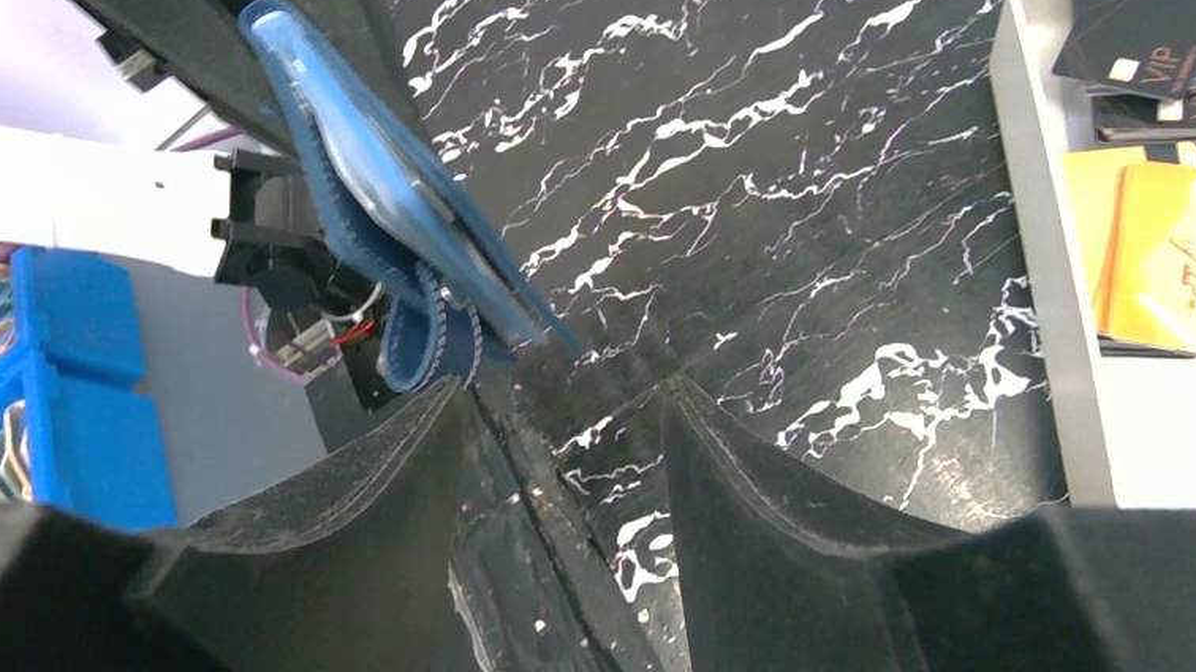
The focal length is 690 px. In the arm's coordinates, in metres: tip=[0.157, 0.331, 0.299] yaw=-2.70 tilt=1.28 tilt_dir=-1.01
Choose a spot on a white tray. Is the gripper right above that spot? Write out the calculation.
White tray: pixel (1144, 410)
Going straight down, the gripper lands at: (742, 500)
Gap right in the image ~ 0.200 m
Gap up in the image ~ 0.032 m
Image right, in the arm's axes = (cos(yaw), sin(yaw)) = (cos(-2.70), sin(-2.70)) = (-0.904, -0.427)
Image up, in the arm's axes = (-sin(yaw), cos(yaw)) = (0.427, -0.904)
Move = gap right * image right + gap up * image up = 0.200 * (-0.904, -0.427) + 0.032 * (0.427, -0.904) = (-0.167, -0.114) m
Goal = tip + move = (0.157, 0.331) + (-0.167, -0.114) = (-0.010, 0.217) m
Length of the move = sqrt((-0.167)**2 + (-0.114)**2) = 0.202 m
Lined up (within 0.02 m)? 0.202 >= 0.02, so no
